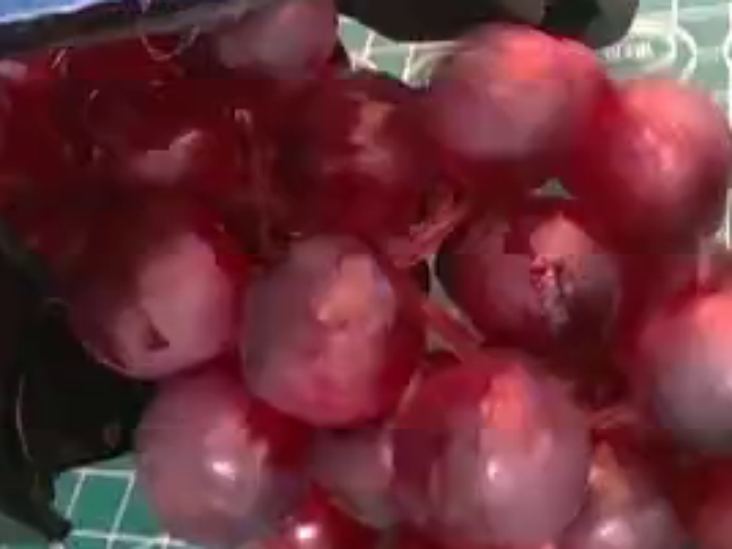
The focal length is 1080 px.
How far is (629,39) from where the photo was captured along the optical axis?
185mm

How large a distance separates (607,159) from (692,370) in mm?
22

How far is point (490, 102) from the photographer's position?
0.107 m

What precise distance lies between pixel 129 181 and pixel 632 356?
5.4 centimetres

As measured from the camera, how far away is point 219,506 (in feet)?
0.347

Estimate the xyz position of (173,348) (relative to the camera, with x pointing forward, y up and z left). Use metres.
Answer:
(0.105, -0.007, 0.019)

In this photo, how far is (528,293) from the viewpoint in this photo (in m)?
0.108

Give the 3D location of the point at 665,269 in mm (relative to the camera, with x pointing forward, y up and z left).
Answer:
(111, 1, -31)

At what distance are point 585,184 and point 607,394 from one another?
2.2 cm

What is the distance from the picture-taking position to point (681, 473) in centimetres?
11.1

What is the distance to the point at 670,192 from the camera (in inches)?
4.21

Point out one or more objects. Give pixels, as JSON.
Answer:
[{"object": "grapes", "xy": [452, 361]}]

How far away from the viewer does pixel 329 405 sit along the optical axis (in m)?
0.103

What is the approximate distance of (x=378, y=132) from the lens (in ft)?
0.357

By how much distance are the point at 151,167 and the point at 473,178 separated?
0.033 meters
